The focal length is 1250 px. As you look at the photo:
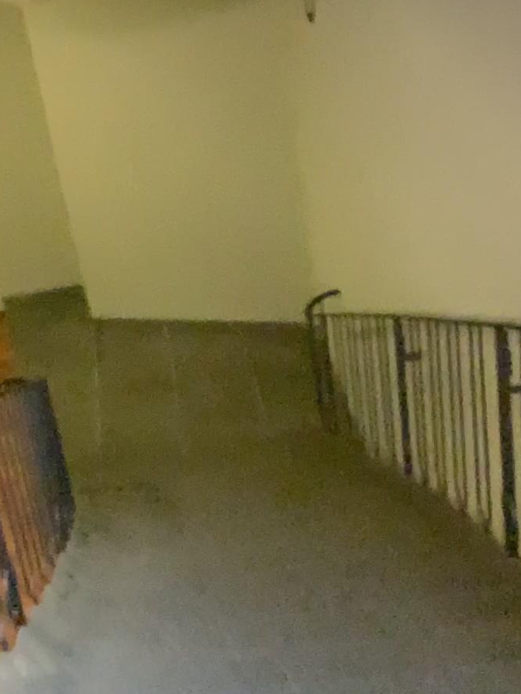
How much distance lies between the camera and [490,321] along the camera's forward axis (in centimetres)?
426

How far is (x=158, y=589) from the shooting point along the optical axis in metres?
4.26

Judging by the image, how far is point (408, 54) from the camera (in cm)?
446

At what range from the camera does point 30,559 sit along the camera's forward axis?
13.9ft

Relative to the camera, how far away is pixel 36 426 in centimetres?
492

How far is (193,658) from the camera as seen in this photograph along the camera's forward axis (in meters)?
3.40

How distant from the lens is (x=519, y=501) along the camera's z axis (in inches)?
157

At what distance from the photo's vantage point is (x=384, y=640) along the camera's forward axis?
11.1ft

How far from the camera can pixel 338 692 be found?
2982mm
